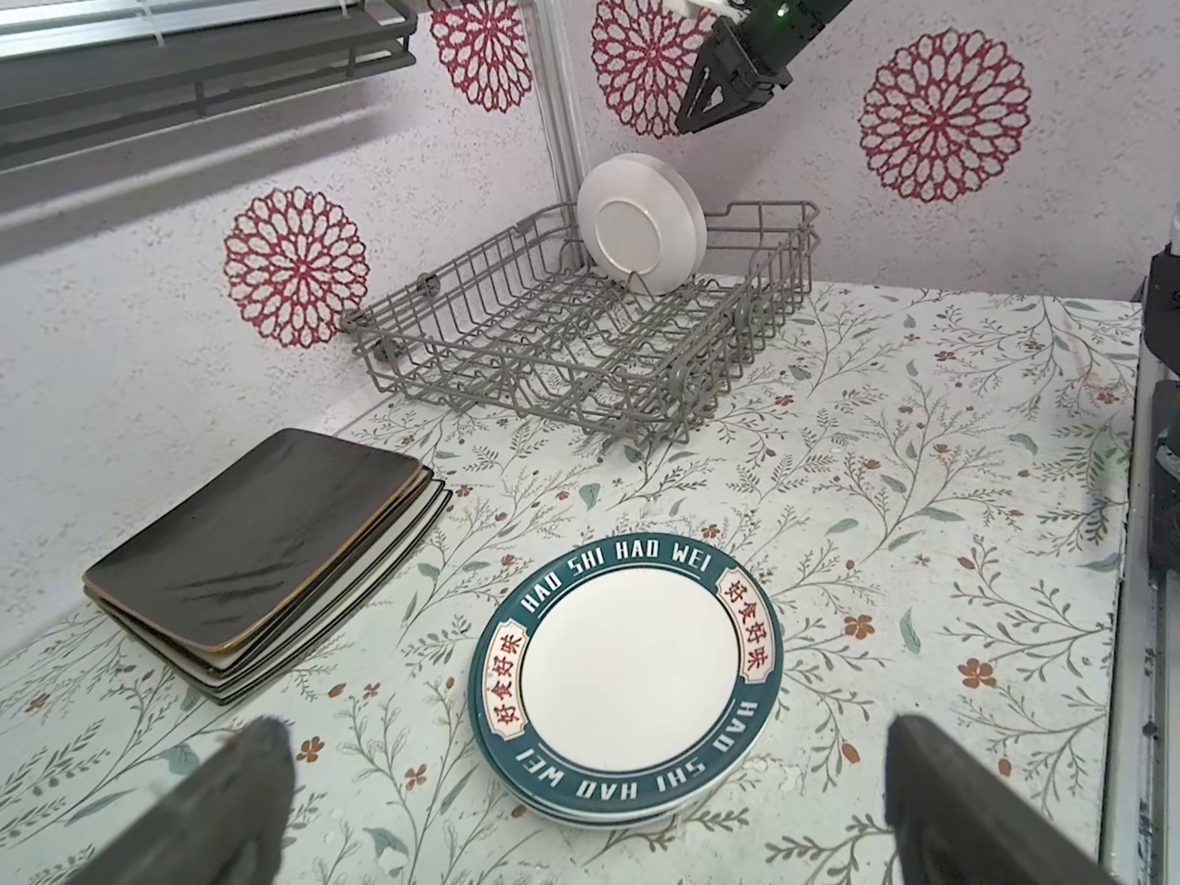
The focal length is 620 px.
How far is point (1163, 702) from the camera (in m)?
0.317
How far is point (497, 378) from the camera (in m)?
0.754
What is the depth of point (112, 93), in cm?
46.4
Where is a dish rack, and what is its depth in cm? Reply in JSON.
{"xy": [530, 328], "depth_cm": 85.4}
